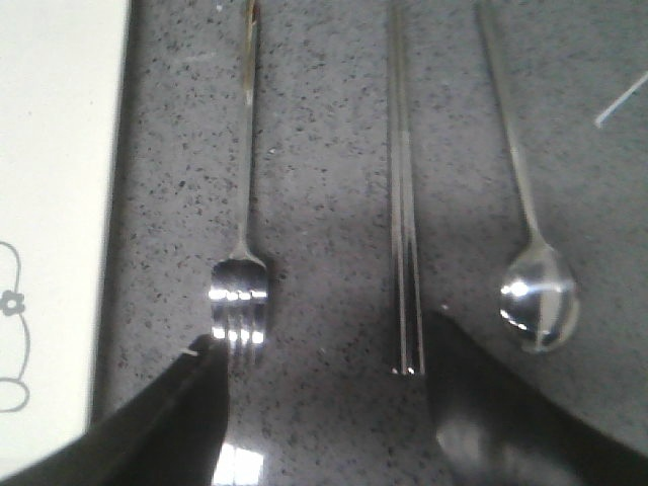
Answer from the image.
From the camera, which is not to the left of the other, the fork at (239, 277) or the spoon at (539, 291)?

the spoon

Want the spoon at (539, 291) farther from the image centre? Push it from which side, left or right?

left

